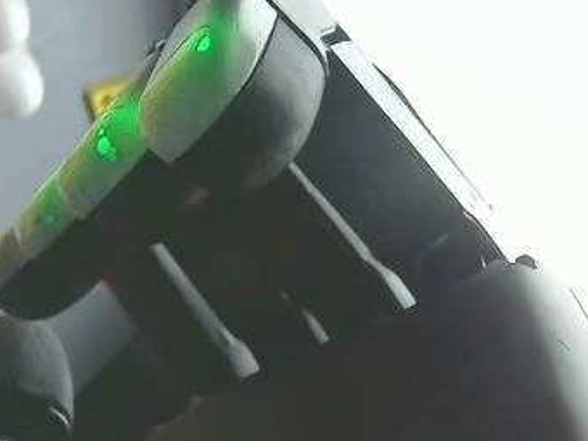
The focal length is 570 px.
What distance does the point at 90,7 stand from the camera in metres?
0.373

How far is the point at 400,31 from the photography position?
1.247 ft

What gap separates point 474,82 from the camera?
383 millimetres

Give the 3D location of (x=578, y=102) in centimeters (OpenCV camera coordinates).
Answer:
(17.1, -7.0, 36.2)

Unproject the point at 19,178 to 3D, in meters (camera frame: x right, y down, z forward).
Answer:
(-0.203, -0.031, 0.411)

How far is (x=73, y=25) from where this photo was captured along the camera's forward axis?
369 mm

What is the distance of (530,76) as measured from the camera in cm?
36.4

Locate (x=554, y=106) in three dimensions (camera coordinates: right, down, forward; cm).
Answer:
(16.0, -7.0, 37.2)

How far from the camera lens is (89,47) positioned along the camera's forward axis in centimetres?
39.5

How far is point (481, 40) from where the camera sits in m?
0.361

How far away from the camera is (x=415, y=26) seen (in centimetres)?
37.3

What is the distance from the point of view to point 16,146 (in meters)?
0.387
